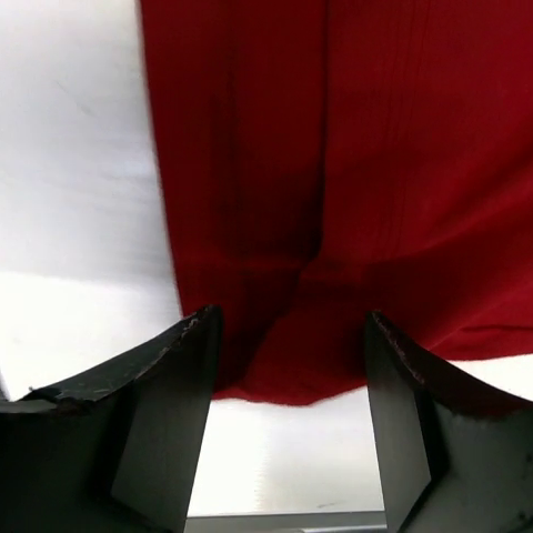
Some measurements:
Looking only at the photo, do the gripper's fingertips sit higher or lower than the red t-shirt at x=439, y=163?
lower

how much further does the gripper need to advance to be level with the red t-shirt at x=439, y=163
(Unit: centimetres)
approximately 2.5 cm

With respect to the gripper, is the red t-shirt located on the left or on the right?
right

